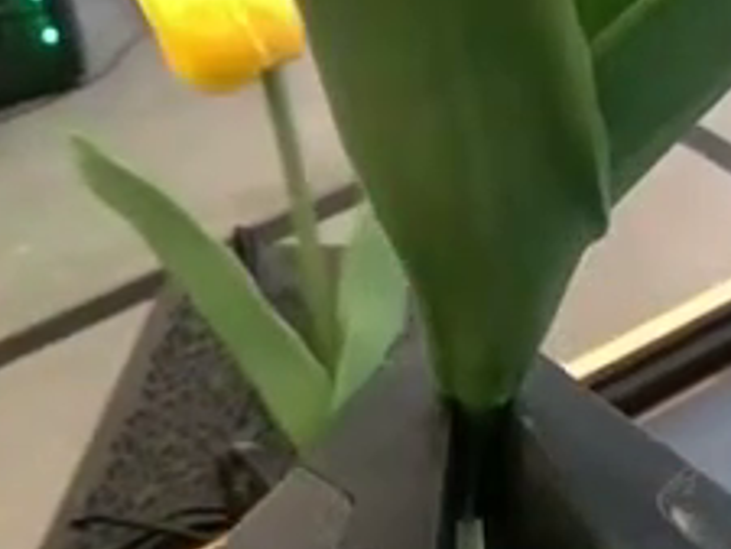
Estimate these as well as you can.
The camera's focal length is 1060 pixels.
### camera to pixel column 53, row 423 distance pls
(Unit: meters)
approximately 1.719 m

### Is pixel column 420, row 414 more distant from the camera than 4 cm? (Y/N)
Y

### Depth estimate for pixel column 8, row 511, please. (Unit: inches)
approximately 62.9 in

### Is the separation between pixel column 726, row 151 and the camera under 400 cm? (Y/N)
Y

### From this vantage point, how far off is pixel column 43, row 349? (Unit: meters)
approximately 1.864 m

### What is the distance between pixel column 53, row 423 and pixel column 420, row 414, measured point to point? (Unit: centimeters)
approximately 172.6 cm

